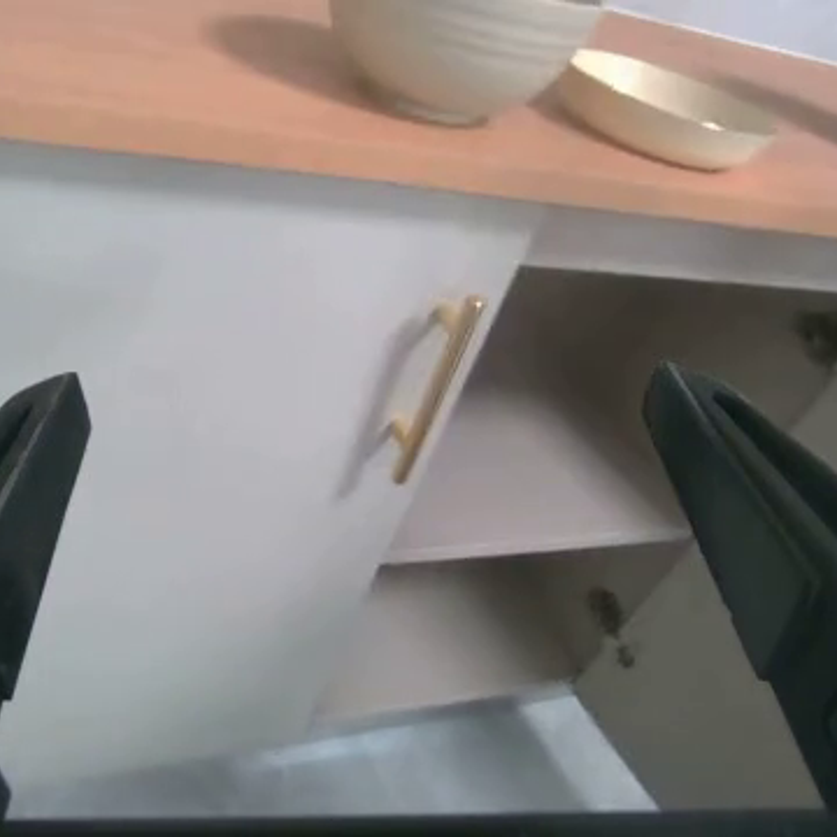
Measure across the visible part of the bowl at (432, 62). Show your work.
True size ≈ 9.6 cm
Endpoints: (354, 62), (568, 62)
Size in pixels = 568 - 354 = 214 px
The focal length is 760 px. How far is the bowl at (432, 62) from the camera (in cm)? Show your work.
Distance from the camera = focal length · true size / size in pixels = 760 · 9.6 / 214 = 34.1 cm
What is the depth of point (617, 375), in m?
0.81
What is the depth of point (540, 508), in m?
0.68
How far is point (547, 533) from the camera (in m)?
0.65
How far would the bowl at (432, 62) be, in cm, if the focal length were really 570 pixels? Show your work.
Distance from the camera = focal length · true size / size in pixels = 570 · 9.6 / 214 = 25.6 cm
